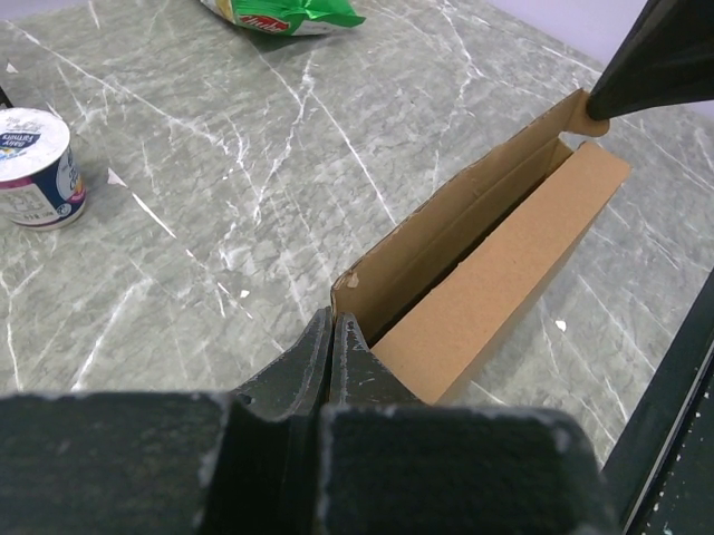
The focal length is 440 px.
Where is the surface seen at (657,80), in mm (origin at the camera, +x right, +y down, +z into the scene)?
(148, -93, 212)

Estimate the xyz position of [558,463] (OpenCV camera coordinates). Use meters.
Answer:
(0.015, 0.014, 0.031)

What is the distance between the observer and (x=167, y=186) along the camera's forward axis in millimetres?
369

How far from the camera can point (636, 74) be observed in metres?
0.213

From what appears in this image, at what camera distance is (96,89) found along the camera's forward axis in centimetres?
42.9

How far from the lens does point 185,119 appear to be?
16.56 inches

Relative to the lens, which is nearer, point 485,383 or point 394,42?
point 485,383

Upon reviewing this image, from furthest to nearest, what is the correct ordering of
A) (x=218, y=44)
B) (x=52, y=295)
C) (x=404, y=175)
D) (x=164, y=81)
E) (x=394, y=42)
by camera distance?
(x=394, y=42) → (x=218, y=44) → (x=164, y=81) → (x=404, y=175) → (x=52, y=295)

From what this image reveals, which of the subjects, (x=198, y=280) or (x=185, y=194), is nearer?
(x=198, y=280)

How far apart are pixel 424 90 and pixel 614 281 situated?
28.9 centimetres

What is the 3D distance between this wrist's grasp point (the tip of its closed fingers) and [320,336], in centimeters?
3.2

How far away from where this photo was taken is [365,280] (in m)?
0.156

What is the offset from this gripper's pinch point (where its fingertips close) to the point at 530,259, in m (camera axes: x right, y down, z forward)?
(0.083, -0.023, 0.043)

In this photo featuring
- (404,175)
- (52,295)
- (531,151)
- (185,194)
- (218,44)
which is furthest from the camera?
(218,44)

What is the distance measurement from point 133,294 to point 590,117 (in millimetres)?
315

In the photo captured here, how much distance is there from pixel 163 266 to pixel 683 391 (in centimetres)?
40.1

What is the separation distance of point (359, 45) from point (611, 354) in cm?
44.6

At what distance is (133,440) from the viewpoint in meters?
0.032

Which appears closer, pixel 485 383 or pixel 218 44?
pixel 485 383

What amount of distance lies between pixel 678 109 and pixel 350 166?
1.481 feet

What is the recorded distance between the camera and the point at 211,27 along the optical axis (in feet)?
1.703

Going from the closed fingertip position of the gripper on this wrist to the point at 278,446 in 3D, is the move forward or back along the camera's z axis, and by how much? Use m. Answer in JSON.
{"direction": "back", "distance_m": 0.103}

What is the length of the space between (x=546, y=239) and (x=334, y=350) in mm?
135

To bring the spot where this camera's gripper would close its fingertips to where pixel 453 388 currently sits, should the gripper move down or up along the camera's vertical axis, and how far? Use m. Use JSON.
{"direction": "down", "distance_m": 0.029}

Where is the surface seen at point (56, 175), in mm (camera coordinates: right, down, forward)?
(-204, -65, 295)

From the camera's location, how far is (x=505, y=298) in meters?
0.179

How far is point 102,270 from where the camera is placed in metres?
0.317
